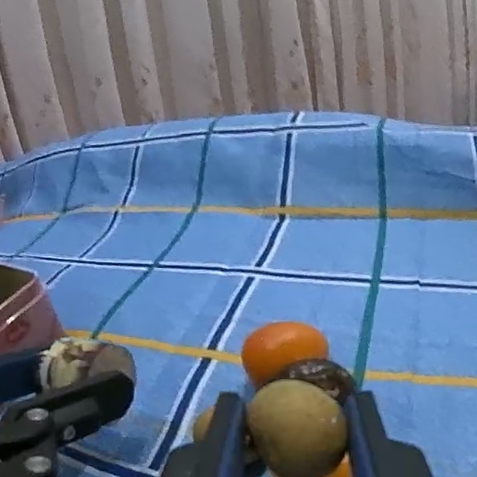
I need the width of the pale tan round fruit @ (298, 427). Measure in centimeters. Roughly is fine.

roughly 2 centimeters

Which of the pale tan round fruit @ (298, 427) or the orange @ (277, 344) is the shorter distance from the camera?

the pale tan round fruit

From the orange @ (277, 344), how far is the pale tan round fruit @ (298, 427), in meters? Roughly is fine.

roughly 0.10 meters

